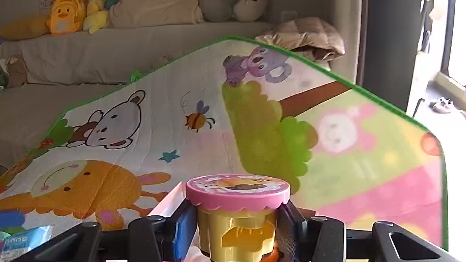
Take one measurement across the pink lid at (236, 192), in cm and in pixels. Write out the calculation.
True span ≈ 4.4 cm
Edge pixels: (185, 191), (289, 194)
Apparent span = √((289 − 185)² + (194 − 191)²) = 104 px
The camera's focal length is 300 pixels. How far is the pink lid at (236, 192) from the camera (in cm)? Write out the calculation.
Distance = focal length × true span ÷ apparent span = 300 × 4.4 ÷ 104 = 12.7 cm
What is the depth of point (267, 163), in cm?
52.5
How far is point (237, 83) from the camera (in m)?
0.62
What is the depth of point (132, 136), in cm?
71.3
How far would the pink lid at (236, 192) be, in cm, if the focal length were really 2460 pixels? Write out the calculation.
Distance = focal length × true span ÷ apparent span = 2460 × 4.4 ÷ 104 = 104.1 cm
